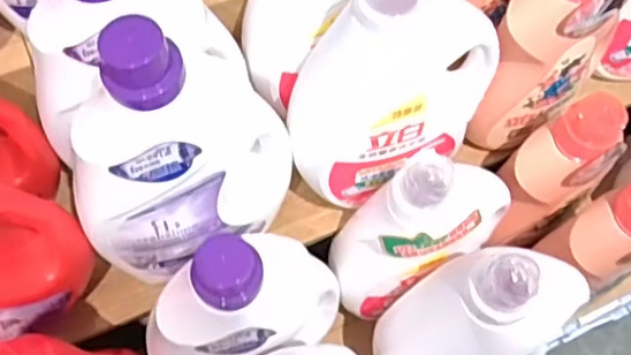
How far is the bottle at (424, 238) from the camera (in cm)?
73.2
